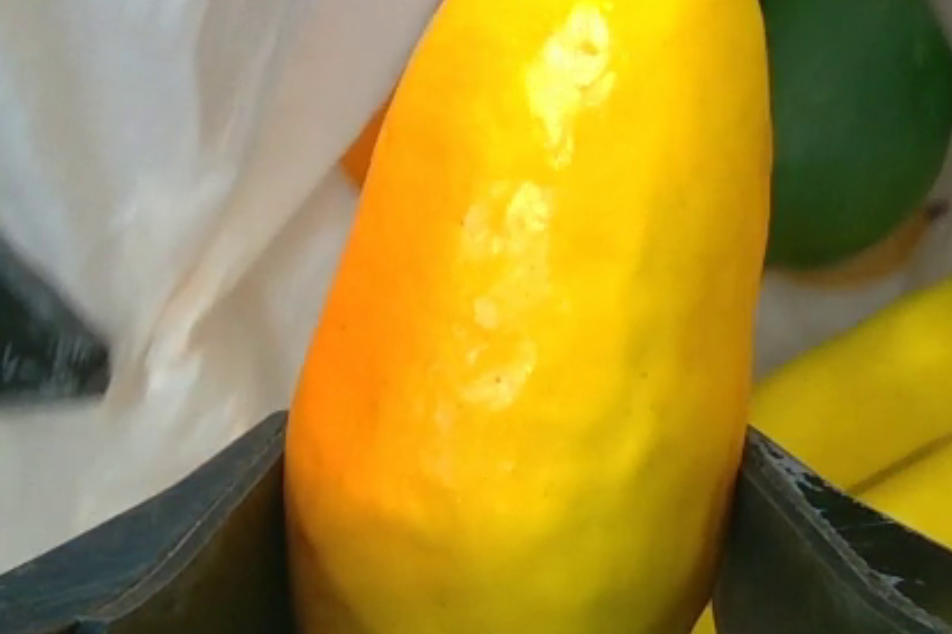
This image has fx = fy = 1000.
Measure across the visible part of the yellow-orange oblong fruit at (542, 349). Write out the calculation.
Physical size ≈ 5.0 cm
Opposite edges: (319, 322), (751, 376)
Size in pixels = √((751 − 319)² + (376 − 322)²) = 435 px
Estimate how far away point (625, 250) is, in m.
0.101
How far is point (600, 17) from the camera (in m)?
0.102
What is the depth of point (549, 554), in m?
0.101
